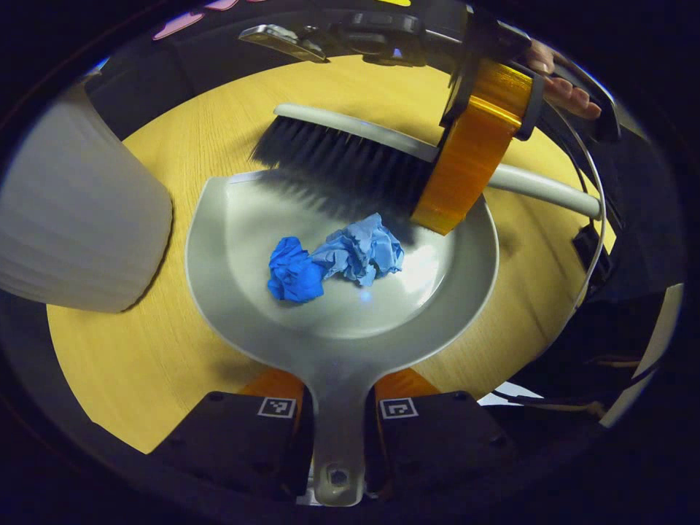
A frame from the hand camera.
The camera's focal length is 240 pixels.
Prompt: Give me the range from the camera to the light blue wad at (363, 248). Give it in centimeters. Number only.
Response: 13.0

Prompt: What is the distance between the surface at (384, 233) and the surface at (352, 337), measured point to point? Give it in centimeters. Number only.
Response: 7.5

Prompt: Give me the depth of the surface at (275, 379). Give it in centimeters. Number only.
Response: 9.7

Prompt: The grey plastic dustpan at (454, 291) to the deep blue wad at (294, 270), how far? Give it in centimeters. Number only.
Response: 10.0

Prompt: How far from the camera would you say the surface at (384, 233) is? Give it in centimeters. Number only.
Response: 13.4

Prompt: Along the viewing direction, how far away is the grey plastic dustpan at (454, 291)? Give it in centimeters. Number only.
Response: 13.7

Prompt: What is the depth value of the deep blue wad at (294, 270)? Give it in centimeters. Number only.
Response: 13.0

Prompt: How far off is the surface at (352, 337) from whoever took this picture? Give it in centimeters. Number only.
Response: 13.9

